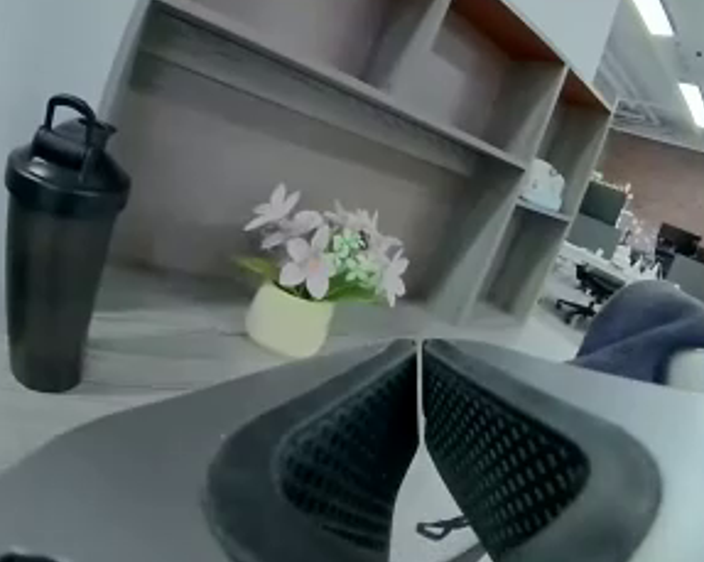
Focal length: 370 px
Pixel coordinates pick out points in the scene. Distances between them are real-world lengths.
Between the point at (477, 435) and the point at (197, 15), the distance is 37.3 centimetres.
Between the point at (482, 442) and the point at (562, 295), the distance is 399.2 centimetres.
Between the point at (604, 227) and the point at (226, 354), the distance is 260.9 centimetres.
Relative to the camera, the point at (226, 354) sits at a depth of 43.8 centimetres.
